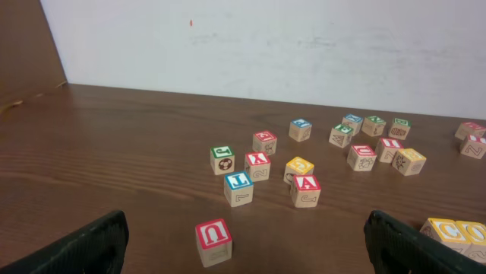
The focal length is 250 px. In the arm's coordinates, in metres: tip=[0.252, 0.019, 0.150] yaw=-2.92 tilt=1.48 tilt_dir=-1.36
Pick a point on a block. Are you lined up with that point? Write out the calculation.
Block: pixel (213, 236)
Going straight down, the gripper lands: below the picture
Error right in the picture ≈ -0.022 m
Error up in the picture ≈ 0.094 m
Picture right, in the arm's axes = (cos(yaw), sin(yaw)) = (cos(-2.92), sin(-2.92)) = (-0.976, -0.220)
Picture up, in the arm's axes = (-sin(yaw), cos(yaw)) = (0.220, -0.976)
Move = error right × picture right + error up × picture up = -0.022 × (-0.976, -0.220) + 0.094 × (0.220, -0.976) = (0.042, -0.087) m
New position = tip + move = (0.252, 0.019) + (0.042, -0.087) = (0.294, -0.068) m
Length of the move = √(0.042² + (-0.087)²) = 0.097 m
Lined up (within 0.02 m)? 0.097 ≥ 0.02, so no
